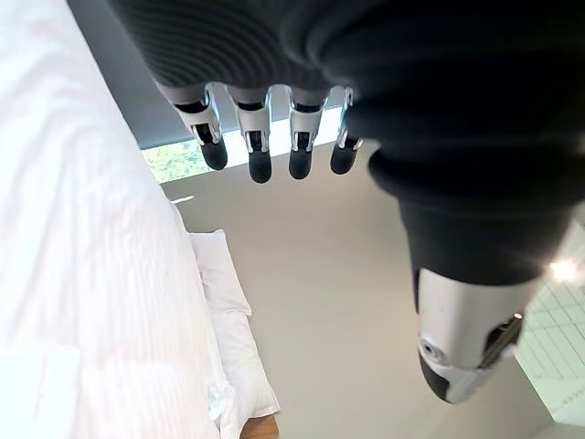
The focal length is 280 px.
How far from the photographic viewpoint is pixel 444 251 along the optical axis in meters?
0.066

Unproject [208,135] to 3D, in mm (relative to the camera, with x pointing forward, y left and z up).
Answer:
(148, 46, 52)

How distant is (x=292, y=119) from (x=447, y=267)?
118mm

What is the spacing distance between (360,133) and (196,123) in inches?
4.02

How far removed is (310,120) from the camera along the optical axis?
0.490 ft

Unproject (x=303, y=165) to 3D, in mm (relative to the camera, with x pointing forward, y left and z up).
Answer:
(183, -3, 46)

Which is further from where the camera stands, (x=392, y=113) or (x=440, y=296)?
(x=440, y=296)

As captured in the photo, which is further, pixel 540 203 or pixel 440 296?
pixel 440 296

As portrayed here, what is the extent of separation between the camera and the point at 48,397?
19.7cm

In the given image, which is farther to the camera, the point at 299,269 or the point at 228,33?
the point at 299,269

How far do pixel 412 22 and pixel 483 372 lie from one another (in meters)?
0.093

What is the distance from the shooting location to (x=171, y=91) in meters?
0.091

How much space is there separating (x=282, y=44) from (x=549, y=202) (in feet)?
0.201

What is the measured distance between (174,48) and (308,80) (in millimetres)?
34

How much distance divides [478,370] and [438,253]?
0.149 ft

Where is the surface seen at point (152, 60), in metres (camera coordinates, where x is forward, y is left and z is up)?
(0.075, 0.038, 0.046)

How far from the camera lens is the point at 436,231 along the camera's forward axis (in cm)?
6.4

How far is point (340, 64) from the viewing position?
55 mm

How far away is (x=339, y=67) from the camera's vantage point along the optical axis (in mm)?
55

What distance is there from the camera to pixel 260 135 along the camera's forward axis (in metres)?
0.163

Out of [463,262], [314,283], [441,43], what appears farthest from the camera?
[314,283]

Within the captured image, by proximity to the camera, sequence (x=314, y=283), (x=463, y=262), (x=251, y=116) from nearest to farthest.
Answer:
(x=463, y=262)
(x=251, y=116)
(x=314, y=283)

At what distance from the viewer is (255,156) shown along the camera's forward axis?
0.578ft
